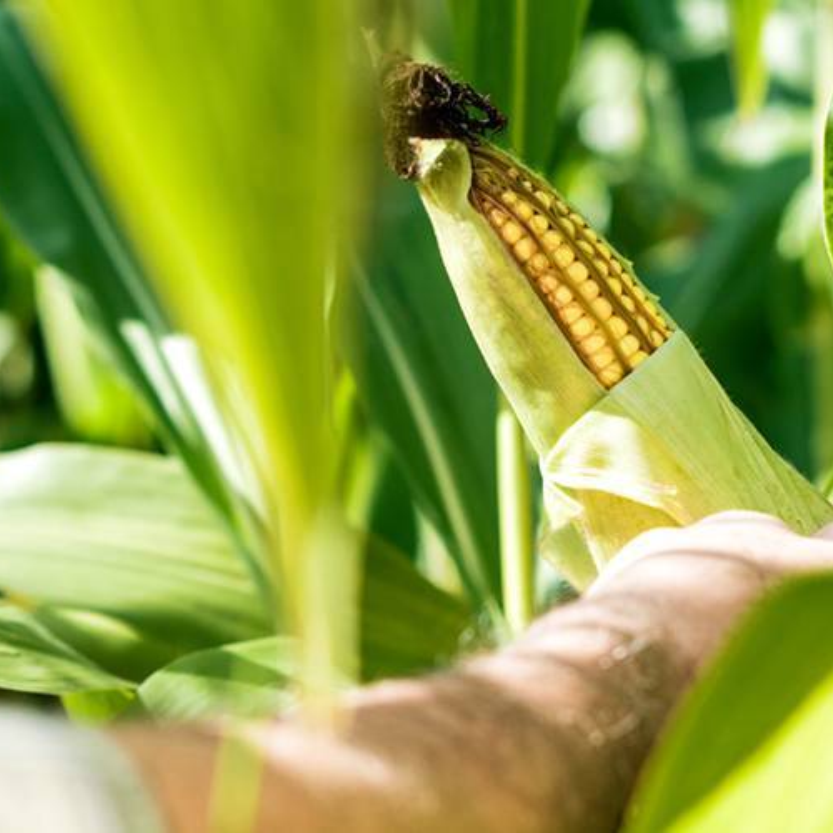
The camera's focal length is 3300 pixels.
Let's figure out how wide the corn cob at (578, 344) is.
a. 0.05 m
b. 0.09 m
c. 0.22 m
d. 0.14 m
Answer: a
